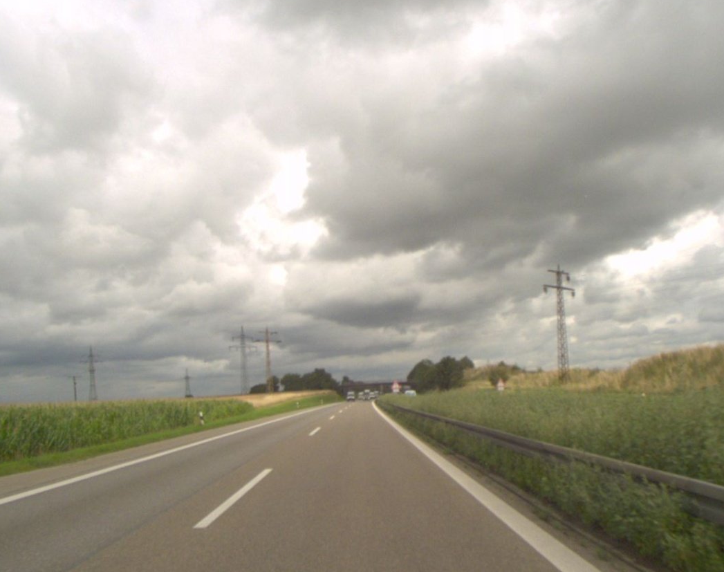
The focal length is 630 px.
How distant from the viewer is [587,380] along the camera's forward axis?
253 ft

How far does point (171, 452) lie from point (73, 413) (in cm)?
1171

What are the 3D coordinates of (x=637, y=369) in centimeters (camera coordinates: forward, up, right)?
(5993, -806, 2623)

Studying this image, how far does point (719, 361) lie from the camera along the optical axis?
45.1 metres

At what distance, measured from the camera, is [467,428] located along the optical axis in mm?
14924

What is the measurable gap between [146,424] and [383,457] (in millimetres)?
24440

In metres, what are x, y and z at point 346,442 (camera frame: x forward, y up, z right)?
(21.00, -5.33, -0.53)

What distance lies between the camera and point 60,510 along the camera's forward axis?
30.7 ft

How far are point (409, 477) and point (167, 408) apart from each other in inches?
1329

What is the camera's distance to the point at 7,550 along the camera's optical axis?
6.76m

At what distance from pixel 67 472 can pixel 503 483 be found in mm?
10747

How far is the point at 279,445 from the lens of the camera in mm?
20378

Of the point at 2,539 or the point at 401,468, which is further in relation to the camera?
the point at 401,468

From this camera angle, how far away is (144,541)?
7064mm

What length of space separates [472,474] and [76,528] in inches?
287

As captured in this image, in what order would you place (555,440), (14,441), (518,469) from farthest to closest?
(14,441) > (518,469) > (555,440)

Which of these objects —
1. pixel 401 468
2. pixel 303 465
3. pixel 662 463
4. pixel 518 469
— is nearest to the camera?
pixel 662 463

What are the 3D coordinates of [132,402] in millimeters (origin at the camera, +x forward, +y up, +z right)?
(37941, -7187, -14158)

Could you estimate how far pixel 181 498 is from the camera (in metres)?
10.1

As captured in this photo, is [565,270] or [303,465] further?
[565,270]

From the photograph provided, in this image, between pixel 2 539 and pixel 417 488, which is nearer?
pixel 2 539

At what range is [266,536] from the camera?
282 inches

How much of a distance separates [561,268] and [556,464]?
249 ft
